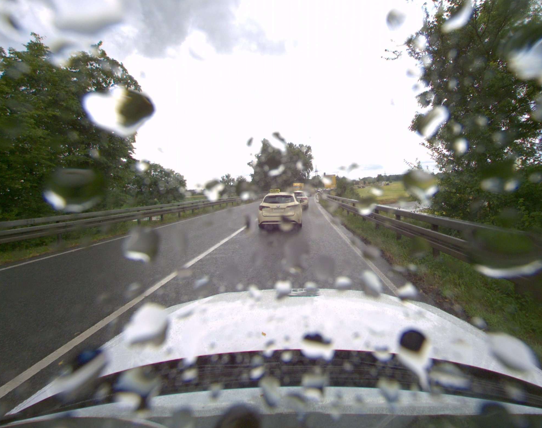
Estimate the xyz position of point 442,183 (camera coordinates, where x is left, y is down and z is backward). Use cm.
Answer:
(-551, -95, -795)

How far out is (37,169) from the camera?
10.7m

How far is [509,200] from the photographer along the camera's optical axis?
5.57m

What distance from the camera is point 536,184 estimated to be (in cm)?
527

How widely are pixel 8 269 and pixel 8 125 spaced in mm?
5776

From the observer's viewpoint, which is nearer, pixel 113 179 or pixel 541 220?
pixel 541 220

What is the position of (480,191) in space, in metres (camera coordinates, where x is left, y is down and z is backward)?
(-5.66, -0.58, -6.61)

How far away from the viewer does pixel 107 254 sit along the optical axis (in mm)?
7146

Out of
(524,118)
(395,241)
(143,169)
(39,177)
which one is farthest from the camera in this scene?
(143,169)

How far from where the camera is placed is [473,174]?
5981mm

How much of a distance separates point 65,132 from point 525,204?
16516mm

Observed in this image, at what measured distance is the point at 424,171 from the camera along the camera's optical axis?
338 inches

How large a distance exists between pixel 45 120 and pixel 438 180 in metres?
14.3

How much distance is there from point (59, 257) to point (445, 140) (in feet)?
41.0

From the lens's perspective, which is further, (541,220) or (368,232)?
(368,232)

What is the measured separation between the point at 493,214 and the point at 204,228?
9703 mm

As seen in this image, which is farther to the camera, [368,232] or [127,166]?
[127,166]

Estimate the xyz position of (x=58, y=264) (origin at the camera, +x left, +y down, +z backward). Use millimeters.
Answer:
(4581, 1044, -6353)

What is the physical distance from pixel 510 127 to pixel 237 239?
9.43 metres

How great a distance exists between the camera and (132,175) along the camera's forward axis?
16744mm

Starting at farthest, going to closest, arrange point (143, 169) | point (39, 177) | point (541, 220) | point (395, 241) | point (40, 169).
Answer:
1. point (143, 169)
2. point (39, 177)
3. point (40, 169)
4. point (395, 241)
5. point (541, 220)

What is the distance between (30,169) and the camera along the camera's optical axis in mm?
10466

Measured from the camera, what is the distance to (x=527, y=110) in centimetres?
744
